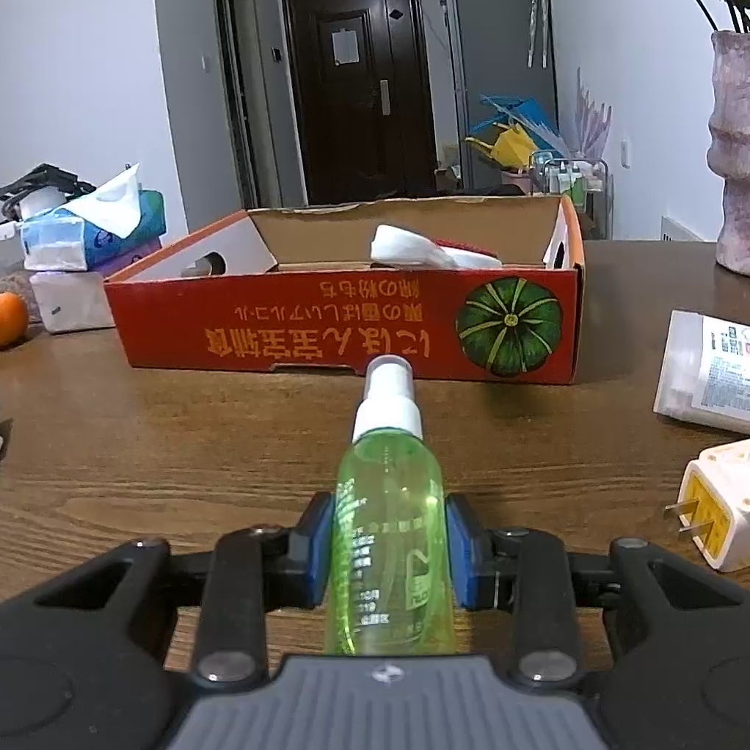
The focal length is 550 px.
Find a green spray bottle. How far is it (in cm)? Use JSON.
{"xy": [390, 508], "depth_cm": 12.4}
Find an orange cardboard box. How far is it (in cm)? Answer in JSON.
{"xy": [345, 325], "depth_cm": 32.6}
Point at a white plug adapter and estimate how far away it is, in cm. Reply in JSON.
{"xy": [748, 505], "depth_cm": 16.1}
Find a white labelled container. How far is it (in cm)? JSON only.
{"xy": [734, 387], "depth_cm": 23.1}
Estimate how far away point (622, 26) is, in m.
1.40
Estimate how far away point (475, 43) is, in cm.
253.3
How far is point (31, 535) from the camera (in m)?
0.23
